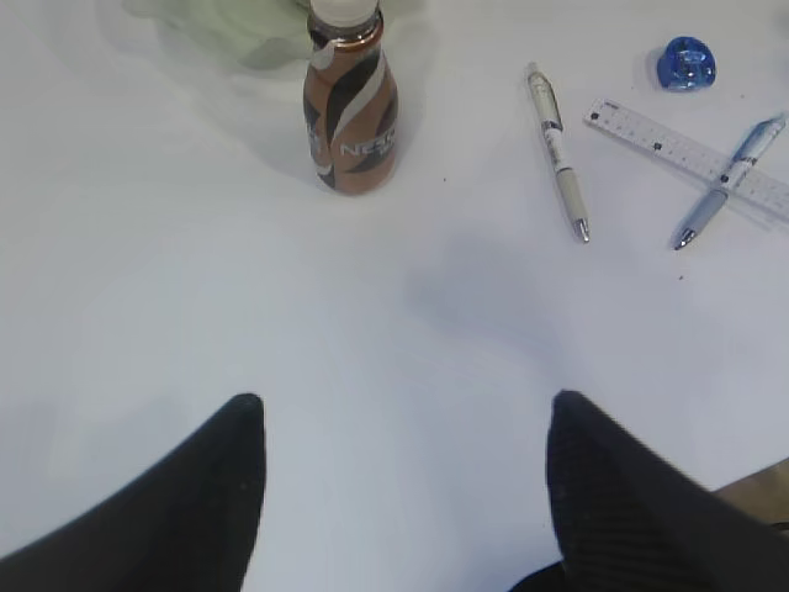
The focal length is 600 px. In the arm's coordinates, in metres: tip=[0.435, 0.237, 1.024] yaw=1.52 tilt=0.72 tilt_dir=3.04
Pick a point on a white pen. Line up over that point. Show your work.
White pen: at (544, 95)
Spot straight below the gripper: (379, 479)
Offset right in the picture ≈ 0.115 m
Offset up in the picture ≈ 0.270 m
Picture right, in the arm's axes = (cos(yaw), sin(yaw)) = (cos(1.52), sin(1.52)) = (0.051, 0.999)
Picture up, in the arm's axes = (-sin(yaw), cos(yaw)) = (-0.999, 0.051)
Move = offset right · picture right + offset up · picture up = 0.115 · (0.051, 0.999) + 0.270 · (-0.999, 0.051) = (-0.264, 0.129) m
New position = tip + move = (0.435, 0.237) + (-0.264, 0.129) = (0.171, 0.366) m
Distance to move = √((-0.264)² + 0.129²) = 0.294 m
Lined up before moving (within 0.02 m)? 0.294 ≥ 0.02, so no
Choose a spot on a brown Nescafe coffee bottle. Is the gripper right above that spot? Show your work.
Brown Nescafe coffee bottle: at (349, 85)
Spot straight below the gripper: (379, 479)
Offset right in the picture ≈ -0.023 m
Offset up in the picture ≈ 0.188 m
Picture right, in the arm's axes = (cos(yaw), sin(yaw)) = (cos(1.52), sin(1.52)) = (0.051, 0.999)
Picture up, in the arm's axes = (-sin(yaw), cos(yaw)) = (-0.999, 0.051)
Move = offset right · picture right + offset up · picture up = -0.023 · (0.051, 0.999) + 0.188 · (-0.999, 0.051) = (-0.189, -0.013) m
New position = tip + move = (0.435, 0.237) + (-0.189, -0.013) = (0.246, 0.224) m
Distance to move = √((-0.189)² + (-0.013)²) = 0.189 m
Lined up (within 0.02 m)? 0.189 ≥ 0.02, so no
